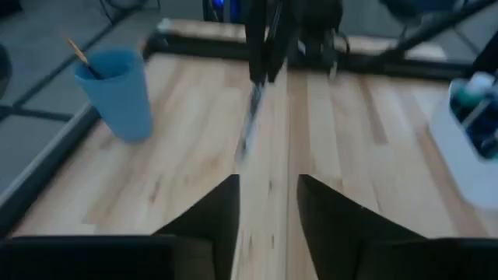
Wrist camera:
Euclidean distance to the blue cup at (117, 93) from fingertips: 28.4cm
